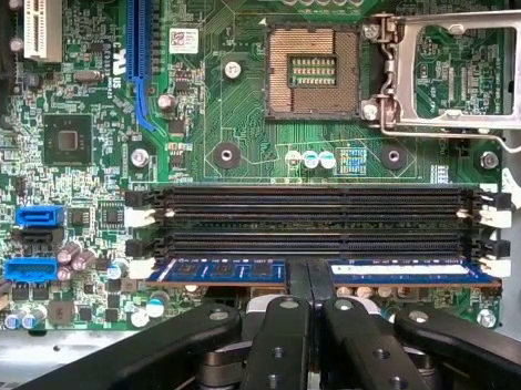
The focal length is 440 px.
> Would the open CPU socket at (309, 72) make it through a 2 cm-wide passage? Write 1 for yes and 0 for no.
0
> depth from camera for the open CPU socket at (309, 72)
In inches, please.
Approximately 7.7 in.
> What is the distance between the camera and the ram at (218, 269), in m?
It's roughly 0.183 m from the lens.
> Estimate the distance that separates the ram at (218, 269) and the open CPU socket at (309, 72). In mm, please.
About 94 mm apart.
